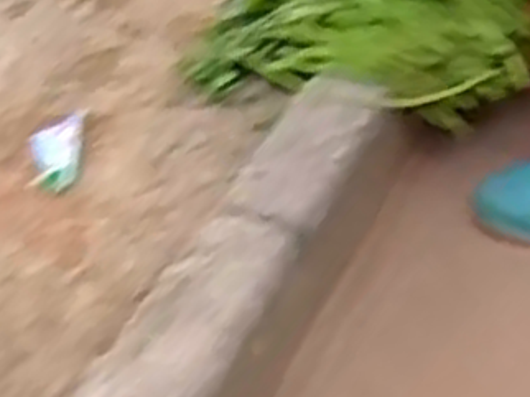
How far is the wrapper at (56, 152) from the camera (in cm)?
121.0
